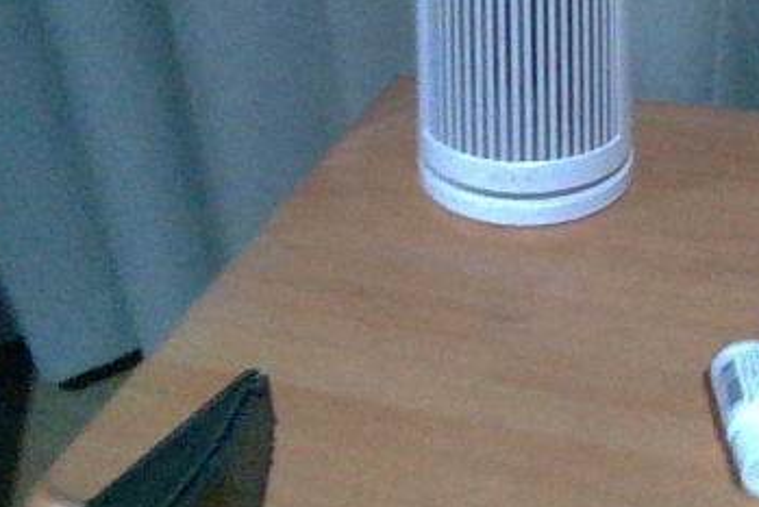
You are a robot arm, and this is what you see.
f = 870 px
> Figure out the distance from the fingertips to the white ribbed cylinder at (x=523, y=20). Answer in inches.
13 inches.
